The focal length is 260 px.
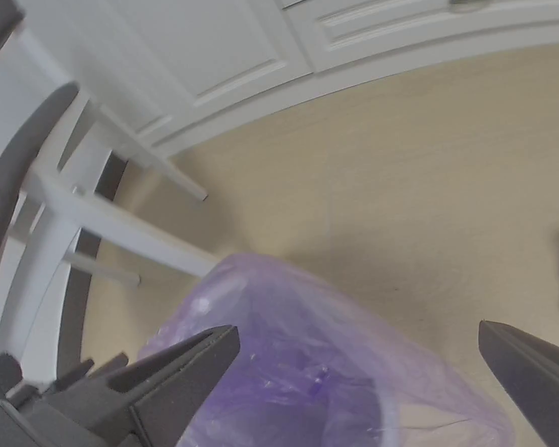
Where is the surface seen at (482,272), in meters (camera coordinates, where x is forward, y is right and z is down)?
(0.317, 0.301, 0.084)

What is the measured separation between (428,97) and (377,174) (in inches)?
9.38

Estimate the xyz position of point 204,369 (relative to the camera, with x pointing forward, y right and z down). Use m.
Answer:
(0.077, -0.025, 0.044)

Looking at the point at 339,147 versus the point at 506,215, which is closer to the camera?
the point at 506,215

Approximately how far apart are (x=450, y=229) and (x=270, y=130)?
1.774ft

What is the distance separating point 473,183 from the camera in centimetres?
36.8

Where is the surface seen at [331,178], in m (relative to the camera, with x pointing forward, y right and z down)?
(0.538, 0.108, -0.094)

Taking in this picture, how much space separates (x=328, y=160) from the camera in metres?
0.563

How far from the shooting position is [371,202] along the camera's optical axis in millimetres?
467

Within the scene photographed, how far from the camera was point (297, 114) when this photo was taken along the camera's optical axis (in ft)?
2.247

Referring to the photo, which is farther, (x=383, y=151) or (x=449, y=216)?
(x=383, y=151)

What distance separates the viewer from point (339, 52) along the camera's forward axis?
52.4 cm

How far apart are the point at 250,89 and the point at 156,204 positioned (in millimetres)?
489

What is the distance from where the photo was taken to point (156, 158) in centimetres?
59.4

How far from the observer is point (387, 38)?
1.526 ft

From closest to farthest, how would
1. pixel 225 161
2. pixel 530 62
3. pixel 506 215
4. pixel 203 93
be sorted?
pixel 506 215 → pixel 530 62 → pixel 203 93 → pixel 225 161

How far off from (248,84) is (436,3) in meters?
0.495

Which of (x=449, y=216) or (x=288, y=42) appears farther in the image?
(x=288, y=42)

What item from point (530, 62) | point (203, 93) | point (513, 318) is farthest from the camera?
point (203, 93)

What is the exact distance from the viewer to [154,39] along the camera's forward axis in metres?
0.531

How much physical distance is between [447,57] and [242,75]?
20.84 inches

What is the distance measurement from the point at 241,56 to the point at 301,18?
0.174 meters

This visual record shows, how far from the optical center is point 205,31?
1.677ft
